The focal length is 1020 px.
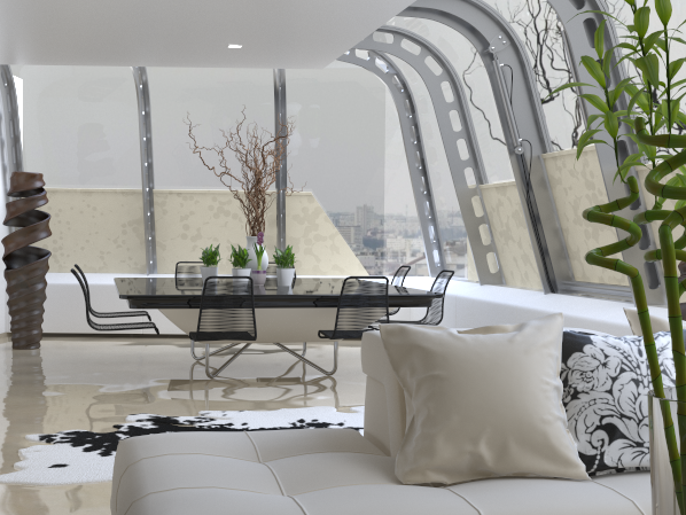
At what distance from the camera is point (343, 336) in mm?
7536

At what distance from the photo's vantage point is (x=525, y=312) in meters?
8.52

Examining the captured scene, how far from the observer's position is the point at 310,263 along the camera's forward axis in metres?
12.2

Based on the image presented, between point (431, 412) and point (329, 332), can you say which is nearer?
point (431, 412)

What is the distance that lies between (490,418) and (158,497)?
38.7 inches

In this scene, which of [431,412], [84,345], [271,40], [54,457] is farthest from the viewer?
[84,345]

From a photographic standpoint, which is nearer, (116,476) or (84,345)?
(116,476)

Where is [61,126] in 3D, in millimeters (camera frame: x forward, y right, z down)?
(11801, -3234, -1503)

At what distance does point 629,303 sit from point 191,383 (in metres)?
3.50

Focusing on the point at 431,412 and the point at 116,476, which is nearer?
the point at 431,412

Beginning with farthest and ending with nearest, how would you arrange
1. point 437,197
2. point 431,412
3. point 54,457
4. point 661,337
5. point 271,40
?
point 437,197, point 271,40, point 54,457, point 661,337, point 431,412

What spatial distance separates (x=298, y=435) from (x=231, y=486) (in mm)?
716

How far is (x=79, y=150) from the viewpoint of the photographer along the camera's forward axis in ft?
39.0

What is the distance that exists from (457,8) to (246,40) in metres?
1.87

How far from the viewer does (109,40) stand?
29.6ft

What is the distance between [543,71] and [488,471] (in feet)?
19.1

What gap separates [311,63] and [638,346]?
23.8 ft

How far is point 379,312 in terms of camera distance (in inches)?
296

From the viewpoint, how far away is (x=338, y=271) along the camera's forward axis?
12218 mm

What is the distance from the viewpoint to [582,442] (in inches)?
122

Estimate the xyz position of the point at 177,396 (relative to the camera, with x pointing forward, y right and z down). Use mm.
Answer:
(7594, -1229, 1031)

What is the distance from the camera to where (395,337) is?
10.8ft

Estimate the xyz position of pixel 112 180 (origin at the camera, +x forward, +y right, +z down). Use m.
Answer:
(11.98, -2.69, -0.90)
